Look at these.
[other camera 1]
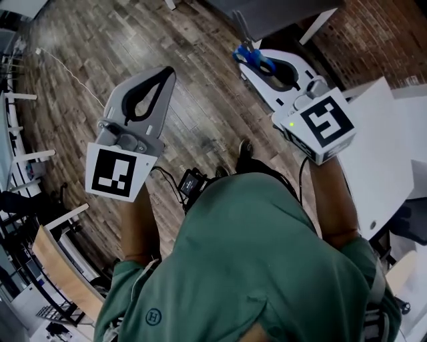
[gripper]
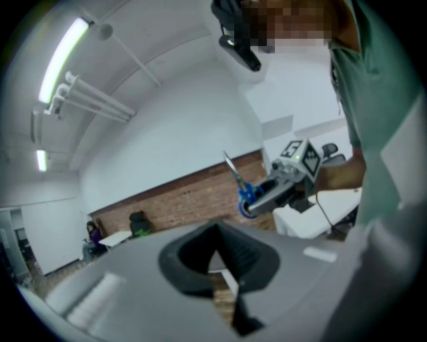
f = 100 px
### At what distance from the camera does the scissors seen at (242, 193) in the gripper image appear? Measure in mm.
about 188 mm

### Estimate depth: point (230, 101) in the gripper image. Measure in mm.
about 1127 mm

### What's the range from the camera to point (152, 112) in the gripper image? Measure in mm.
about 1297 mm

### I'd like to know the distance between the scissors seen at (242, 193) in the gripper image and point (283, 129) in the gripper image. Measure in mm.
about 1147 mm

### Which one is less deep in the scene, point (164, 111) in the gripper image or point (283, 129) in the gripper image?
point (283, 129) in the gripper image

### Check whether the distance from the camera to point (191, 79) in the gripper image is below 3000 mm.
yes

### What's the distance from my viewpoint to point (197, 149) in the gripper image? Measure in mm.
about 1174 mm

